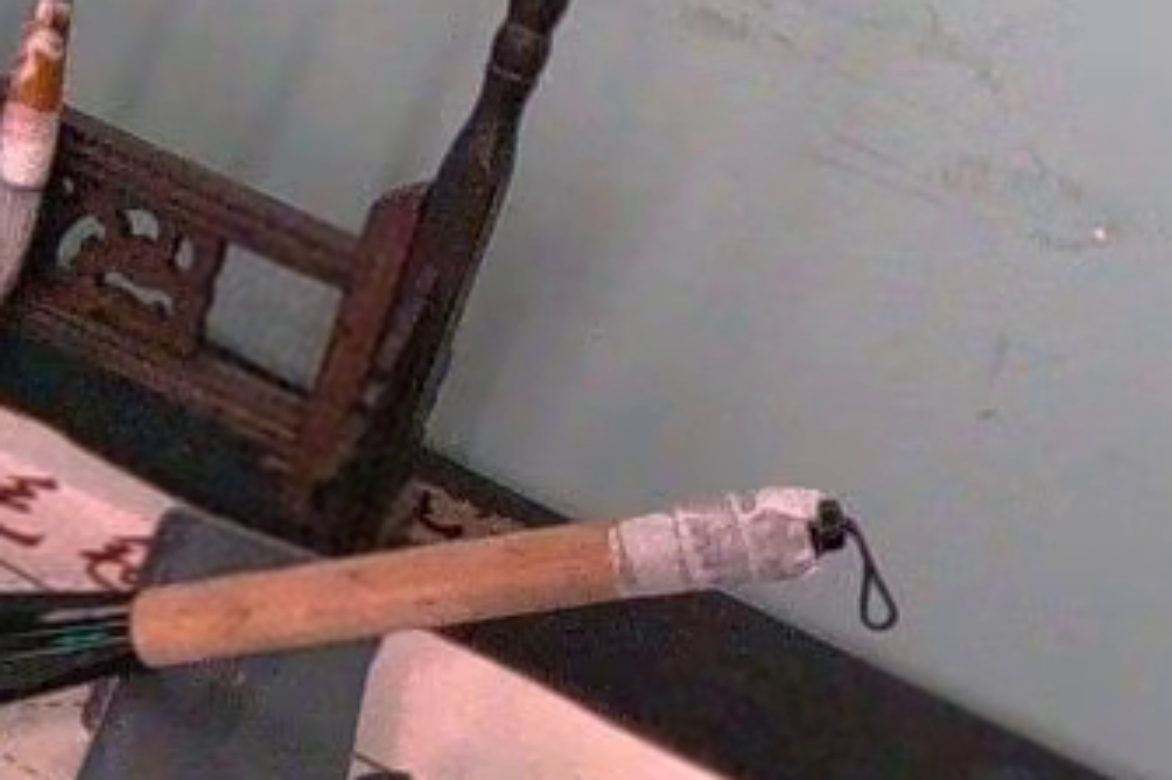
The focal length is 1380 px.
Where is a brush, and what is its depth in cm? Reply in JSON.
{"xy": [33, 89], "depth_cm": 30.4}
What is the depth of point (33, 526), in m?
0.35
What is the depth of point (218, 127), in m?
0.45
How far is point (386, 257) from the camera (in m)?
0.31
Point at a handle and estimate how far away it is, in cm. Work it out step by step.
Position in the image: (743, 536)
Edges: (135, 625), (817, 529)
Span in pixels = sqrt((817 - 135)^2 + (625 - 529)^2) = 689 px
Real span ≈ 11.2 cm
Depth = focal length * real span / span in pixels = 1380 * 11.2 / 689 = 22.4 cm
